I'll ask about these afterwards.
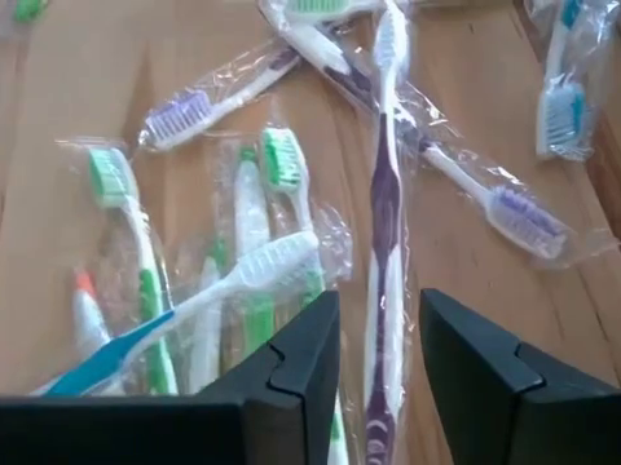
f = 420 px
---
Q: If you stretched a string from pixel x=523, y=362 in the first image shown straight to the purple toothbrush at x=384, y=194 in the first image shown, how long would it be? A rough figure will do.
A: 11 cm
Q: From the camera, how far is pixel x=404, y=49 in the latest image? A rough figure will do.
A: 18 cm
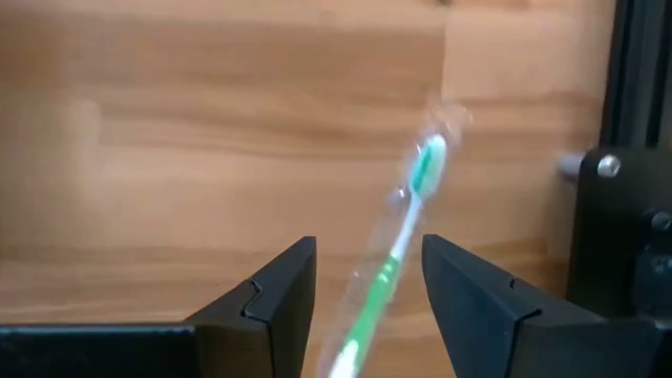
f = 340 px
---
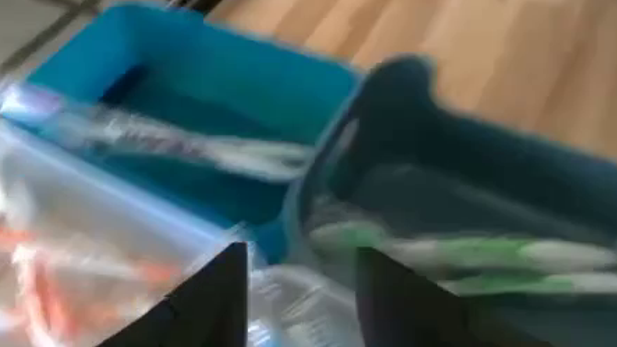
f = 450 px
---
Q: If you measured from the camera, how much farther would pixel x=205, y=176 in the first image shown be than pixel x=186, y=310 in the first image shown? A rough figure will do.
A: 4 cm
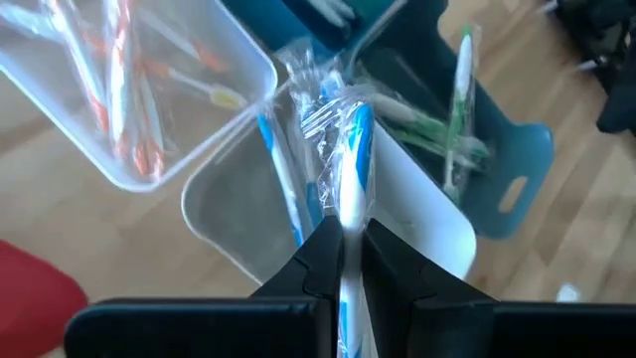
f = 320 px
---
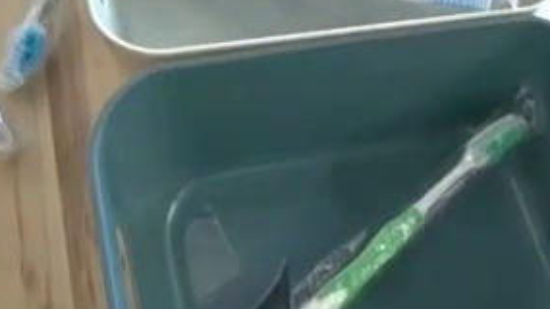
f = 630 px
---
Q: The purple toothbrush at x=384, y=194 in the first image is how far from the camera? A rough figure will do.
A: 17 cm
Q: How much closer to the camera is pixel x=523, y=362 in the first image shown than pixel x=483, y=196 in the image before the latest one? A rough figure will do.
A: 27 cm
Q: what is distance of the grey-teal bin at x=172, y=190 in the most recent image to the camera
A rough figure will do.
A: 28 cm
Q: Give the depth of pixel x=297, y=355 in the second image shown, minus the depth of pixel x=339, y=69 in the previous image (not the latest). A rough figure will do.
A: -14 cm
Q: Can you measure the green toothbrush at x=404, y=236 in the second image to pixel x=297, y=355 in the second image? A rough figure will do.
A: 11 cm
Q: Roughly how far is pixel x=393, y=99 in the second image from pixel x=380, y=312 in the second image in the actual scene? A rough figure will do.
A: 11 cm
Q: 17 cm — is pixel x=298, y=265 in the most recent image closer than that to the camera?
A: no
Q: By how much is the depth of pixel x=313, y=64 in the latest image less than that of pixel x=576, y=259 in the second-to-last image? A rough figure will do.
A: 18 cm
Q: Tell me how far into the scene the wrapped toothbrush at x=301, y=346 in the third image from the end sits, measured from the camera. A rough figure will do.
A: 16 cm
